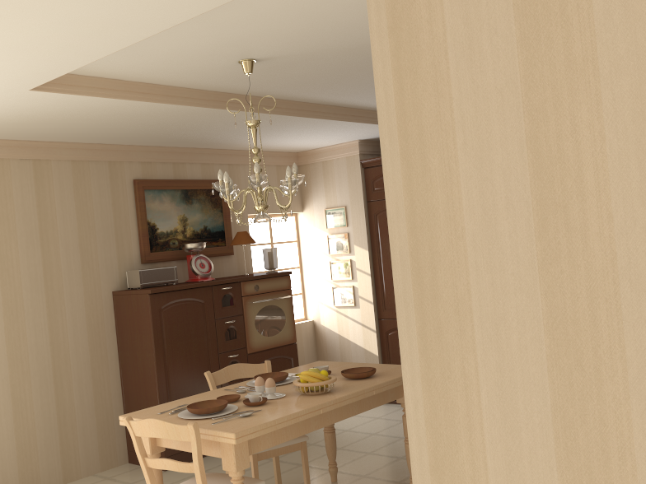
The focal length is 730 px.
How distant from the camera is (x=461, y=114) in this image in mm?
1553

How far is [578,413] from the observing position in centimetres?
142

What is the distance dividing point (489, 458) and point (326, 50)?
112 inches

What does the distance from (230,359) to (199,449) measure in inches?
105

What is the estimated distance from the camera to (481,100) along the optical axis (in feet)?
4.99

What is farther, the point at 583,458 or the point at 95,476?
the point at 95,476

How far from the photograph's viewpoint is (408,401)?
1690mm

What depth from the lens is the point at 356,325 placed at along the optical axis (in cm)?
703

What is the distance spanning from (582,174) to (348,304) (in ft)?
18.8

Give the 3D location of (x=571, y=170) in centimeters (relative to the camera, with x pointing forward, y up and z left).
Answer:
(141, 14, -48)

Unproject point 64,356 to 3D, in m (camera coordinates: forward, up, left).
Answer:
(5.35, -0.84, 1.90)

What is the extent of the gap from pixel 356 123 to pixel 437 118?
14.3 ft

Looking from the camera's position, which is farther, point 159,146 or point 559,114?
point 159,146

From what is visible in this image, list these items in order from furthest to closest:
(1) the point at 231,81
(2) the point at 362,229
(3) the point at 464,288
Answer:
(2) the point at 362,229, (1) the point at 231,81, (3) the point at 464,288

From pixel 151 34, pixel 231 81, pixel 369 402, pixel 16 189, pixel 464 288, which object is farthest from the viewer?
pixel 16 189

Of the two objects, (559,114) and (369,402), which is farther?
(369,402)

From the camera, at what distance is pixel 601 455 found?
1.40 meters

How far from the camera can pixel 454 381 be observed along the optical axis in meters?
1.60

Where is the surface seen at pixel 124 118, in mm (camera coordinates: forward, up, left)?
(4741, 806, 1293)

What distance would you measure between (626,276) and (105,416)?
4.93 m

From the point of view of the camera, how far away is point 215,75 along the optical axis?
14.0 feet

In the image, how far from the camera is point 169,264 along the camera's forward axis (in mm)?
6113

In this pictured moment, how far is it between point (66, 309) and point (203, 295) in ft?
3.38
